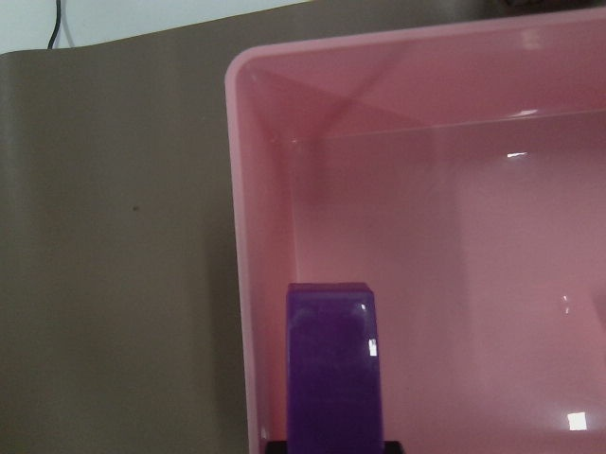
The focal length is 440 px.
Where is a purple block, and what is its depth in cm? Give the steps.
Location: (335, 418)
Endpoints: (288, 369), (379, 368)
Span in pixels = sqrt((379 - 288)**2 + (369 - 368)**2) = 91 px
Actual span ~ 2.9 cm
Distance = focal length * actual span / span in pixels = 440 * 2.9 / 91 = 14.0 cm
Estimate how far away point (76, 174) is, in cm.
29.1
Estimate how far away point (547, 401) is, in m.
0.247
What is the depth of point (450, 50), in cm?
18.1
